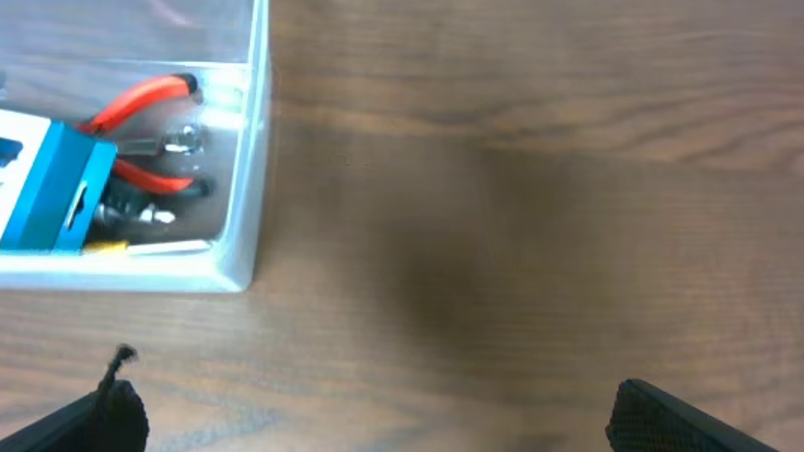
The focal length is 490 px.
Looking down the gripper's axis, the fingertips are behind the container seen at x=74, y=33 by 298 mm.
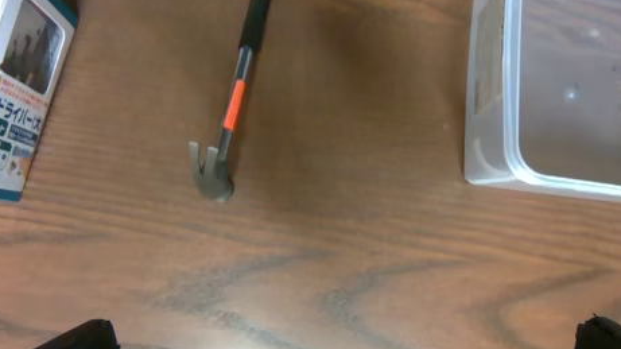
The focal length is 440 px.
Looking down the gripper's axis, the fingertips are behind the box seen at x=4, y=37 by 172 mm.
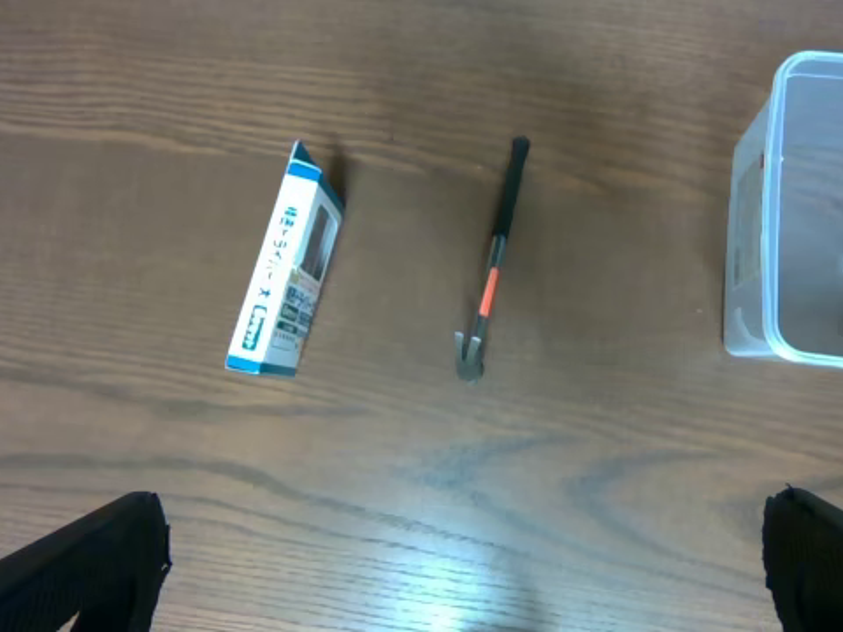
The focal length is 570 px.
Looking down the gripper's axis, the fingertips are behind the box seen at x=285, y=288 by 248 mm.
